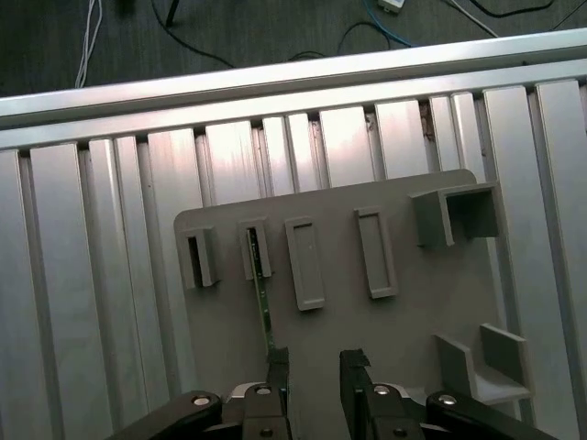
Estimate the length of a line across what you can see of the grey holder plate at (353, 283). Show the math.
Actual size: about 20.5 cm
Edges: (191, 335), (493, 290)
Apparent size = sqrt((493 - 191)^2 + (335 - 290)^2) = 305 px
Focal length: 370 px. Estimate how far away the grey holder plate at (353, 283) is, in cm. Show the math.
Distance = focal length * actual size / apparent size = 370 * 20.5 / 305 = 24.9 cm
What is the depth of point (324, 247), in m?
0.24
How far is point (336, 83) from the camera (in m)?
0.26
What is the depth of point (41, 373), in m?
0.24
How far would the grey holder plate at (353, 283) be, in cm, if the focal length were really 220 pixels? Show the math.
Distance = focal length * actual size / apparent size = 220 * 20.5 / 305 = 14.8 cm
